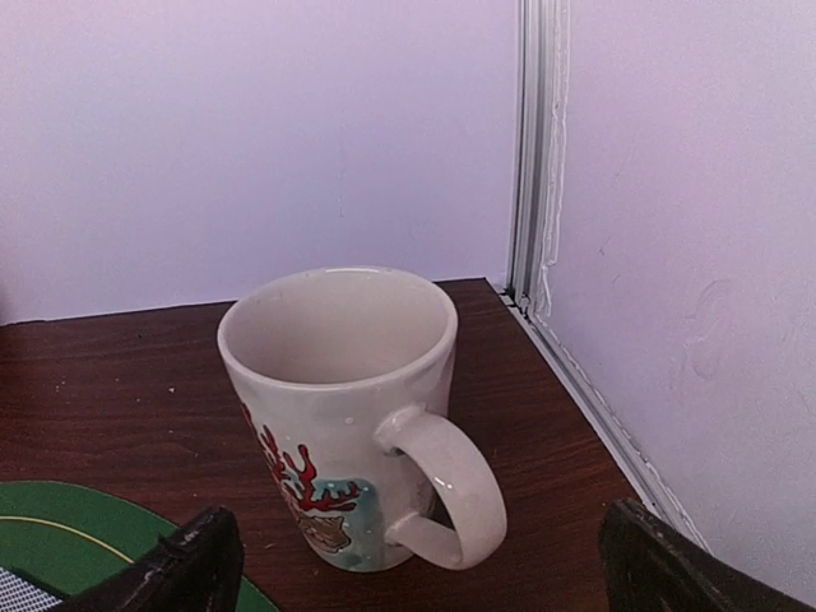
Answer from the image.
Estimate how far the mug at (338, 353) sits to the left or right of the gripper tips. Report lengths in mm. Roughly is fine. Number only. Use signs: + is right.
-37
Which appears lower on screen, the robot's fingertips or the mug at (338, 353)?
the robot's fingertips
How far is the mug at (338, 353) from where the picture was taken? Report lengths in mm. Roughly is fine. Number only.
203
